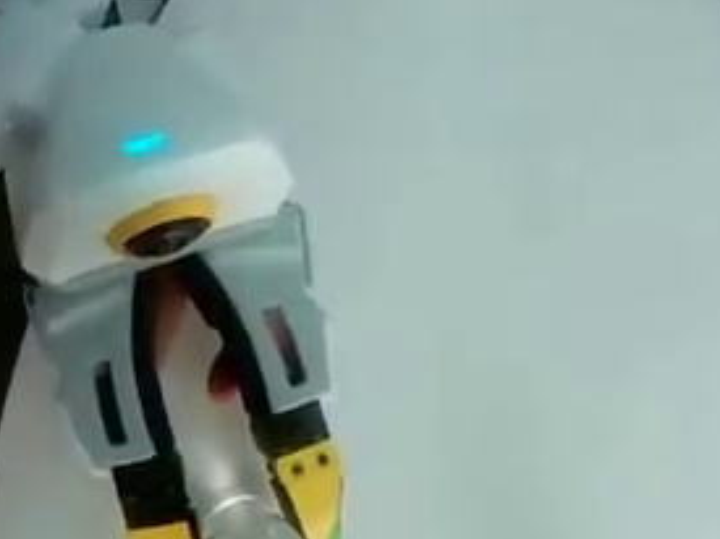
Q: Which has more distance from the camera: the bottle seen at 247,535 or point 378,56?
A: Looks like point 378,56.
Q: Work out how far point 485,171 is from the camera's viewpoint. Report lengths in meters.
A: It's roughly 0.292 m from the lens.
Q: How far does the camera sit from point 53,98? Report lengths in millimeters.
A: I'd say 102 mm.
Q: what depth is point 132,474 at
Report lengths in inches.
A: 6.1 in or so.
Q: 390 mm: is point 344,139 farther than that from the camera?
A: no
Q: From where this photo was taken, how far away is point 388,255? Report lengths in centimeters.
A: Its depth is about 26.1 cm.
